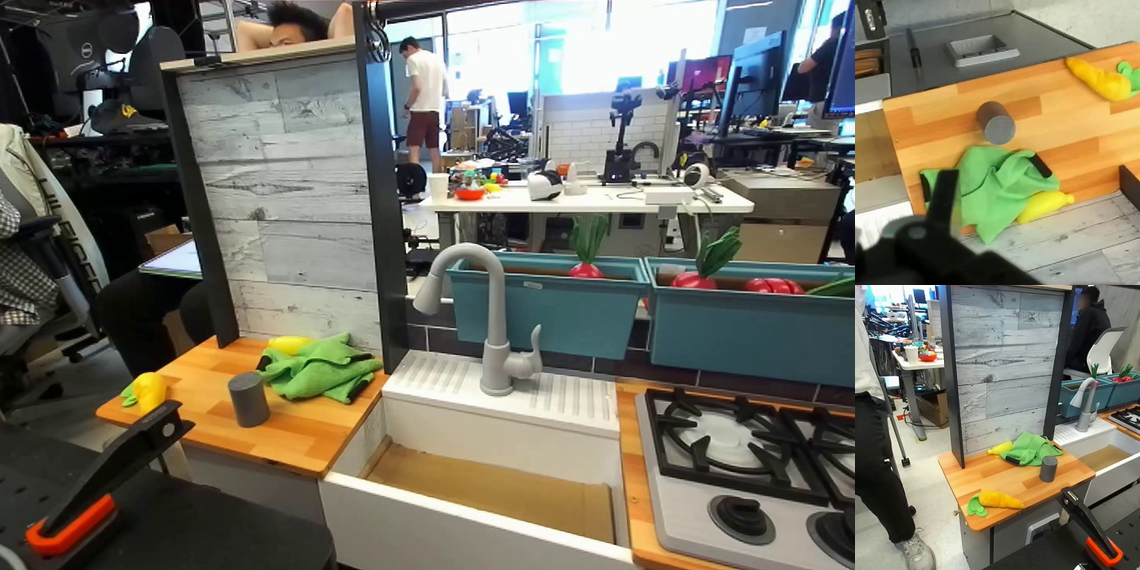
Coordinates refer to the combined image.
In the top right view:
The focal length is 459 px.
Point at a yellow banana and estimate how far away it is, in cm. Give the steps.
Position in the image: (1041, 207)
Opposite edges: (1020, 213), (1066, 192)
Size in the image = √((1066 − 1020)² + (213 − 192)²) = 51 px
Physical size ≈ 8.1 cm
Distance from the camera = focal length × physical size / size in the image = 459 × 8.1 / 51 = 72.9 cm
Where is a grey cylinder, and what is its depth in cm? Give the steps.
Position in the image: (994, 122)
Opposite edges: (981, 129), (1010, 115)
Size in the image = √((1010 − 981)² + (129 − 115)²) = 32 px
Physical size ≈ 4.3 cm
Distance from the camera = focal length × physical size / size in the image = 459 × 4.3 / 32 = 61.7 cm
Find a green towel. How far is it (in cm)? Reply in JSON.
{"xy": [993, 190], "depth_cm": 68.7}
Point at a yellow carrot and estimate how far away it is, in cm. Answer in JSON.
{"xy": [1104, 79], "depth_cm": 65.1}
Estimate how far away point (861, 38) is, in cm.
111.1
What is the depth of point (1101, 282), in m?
0.568
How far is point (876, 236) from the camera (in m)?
0.741
